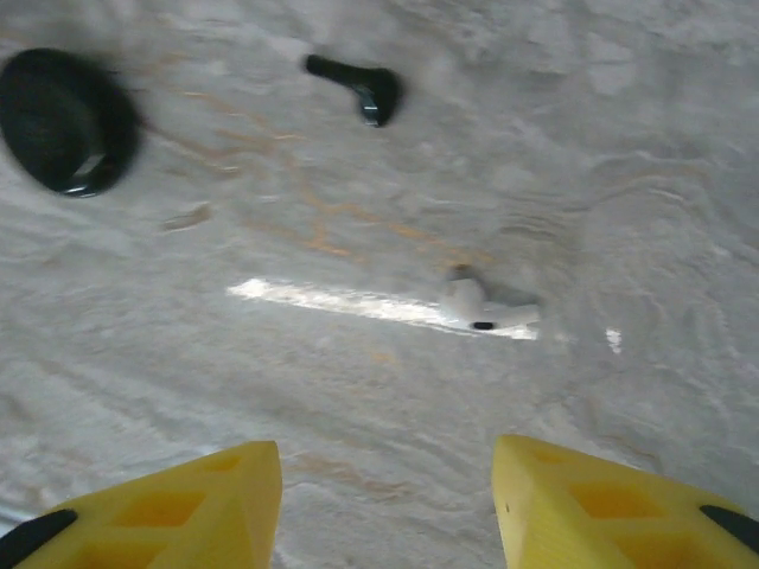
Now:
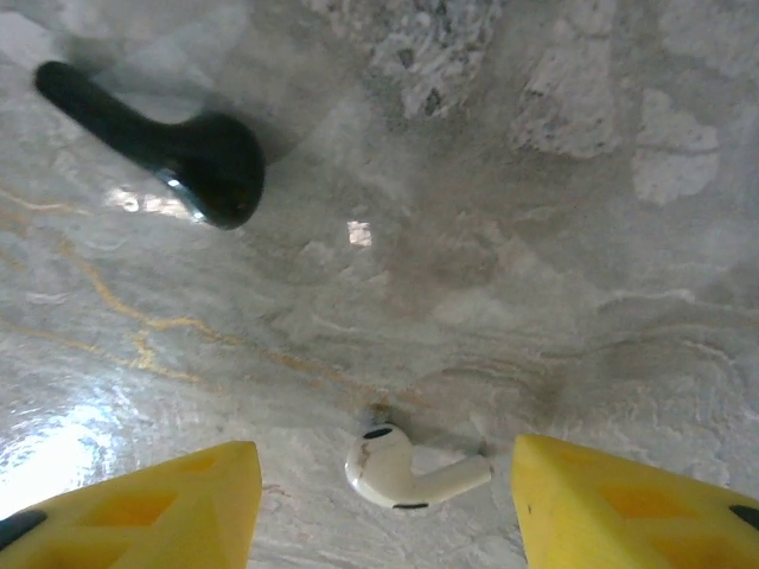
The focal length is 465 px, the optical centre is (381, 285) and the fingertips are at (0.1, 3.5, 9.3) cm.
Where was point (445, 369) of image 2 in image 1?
[501, 228]
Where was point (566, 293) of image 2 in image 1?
[569, 161]
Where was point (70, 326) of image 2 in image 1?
[279, 218]
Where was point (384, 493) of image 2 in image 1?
[464, 318]
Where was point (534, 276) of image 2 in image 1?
[548, 151]
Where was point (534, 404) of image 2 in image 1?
[564, 254]
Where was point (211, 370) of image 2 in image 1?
[357, 244]
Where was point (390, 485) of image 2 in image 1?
[469, 309]
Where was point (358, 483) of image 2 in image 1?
[447, 319]
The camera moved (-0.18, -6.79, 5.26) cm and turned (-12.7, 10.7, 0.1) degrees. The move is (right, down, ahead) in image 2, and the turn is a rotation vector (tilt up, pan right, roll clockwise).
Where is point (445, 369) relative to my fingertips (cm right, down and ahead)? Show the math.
Same point in image 1: (501, 228)
Lens distortion: small
With the camera's turn undone = (501, 228) rotated by (12.7, -10.7, -0.1) degrees = (415, 122)
Parallax in y = 122 - 369 = -247 px
Pixels from centre = 122 - 285 = -163 px
Depth = (focal length * move down - pixels from centre * move ahead) / parallax = (465 * (-6.79) - (-163) * 5.26) / (-247) = (-3157.35 - (-857.38)) / (-247) = -2299.97 / (-247) = 9.3 cm
Right of the camera = (x - centre x) * depth / focal length = (445 - 381) * 9.3 / 465 = 1.3 cm
Down from the camera = (y - centre y) * depth / focal length = (369 - 285) * 9.3 / 465 = 1.7 cm
From the fingertips = (right, down, depth) - fingertips = (1.3, 1.7, 9.3) - (0.1, 3.5, 9.3) = (1.2, -1.8, 0.0) cm
Between the fingers? maybe
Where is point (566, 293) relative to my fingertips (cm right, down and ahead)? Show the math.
Same point in image 1: (569, 161)
Lens distortion: small
With the camera's turn undone = (569, 161) rotated by (12.7, -10.7, -0.1) degrees = (485, 52)
Parallax in y = 52 - 293 = -241 px
Pixels from centre = 52 - 285 = -233 px
Depth = (focal length * move down - pixels from centre * move ahead) / parallax = (465 * (-6.79) - (-233) * 5.26) / (-241) = (-3157.35 - (-1225.58)) / (-241) = -1931.77 / (-241) = 8.0 cm
Right of the camera = (x - centre x) * depth / focal length = (566 - 381) * 8.0 / 465 = 3.2 cm
Down from the camera = (y - centre y) * depth / focal length = (293 - 285) * 8.0 / 465 = 0.1 cm
From the fingertips = (right, down, depth) - fingertips = (3.2, 0.1, 8.0) - (0.1, 3.5, 9.3) = (3.1, -3.4, -1.3) cm
Between the fingers? no
